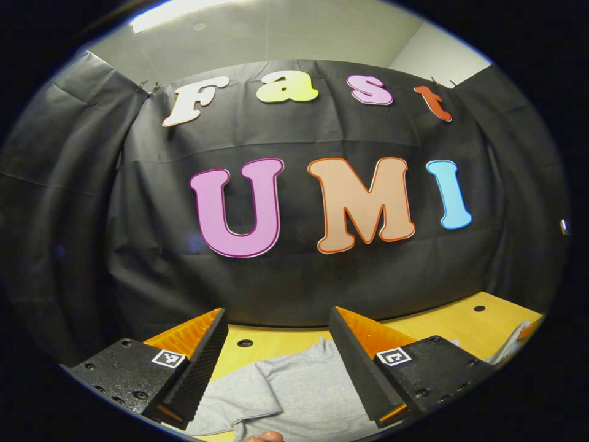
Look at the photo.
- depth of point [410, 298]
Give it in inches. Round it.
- 21 in, roughly.
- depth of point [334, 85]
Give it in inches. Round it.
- 24 in, roughly.
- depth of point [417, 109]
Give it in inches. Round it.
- 23 in, roughly.
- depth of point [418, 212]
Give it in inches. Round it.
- 22 in, roughly.
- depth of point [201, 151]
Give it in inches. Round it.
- 24 in, roughly.
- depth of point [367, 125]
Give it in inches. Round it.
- 23 in, roughly.
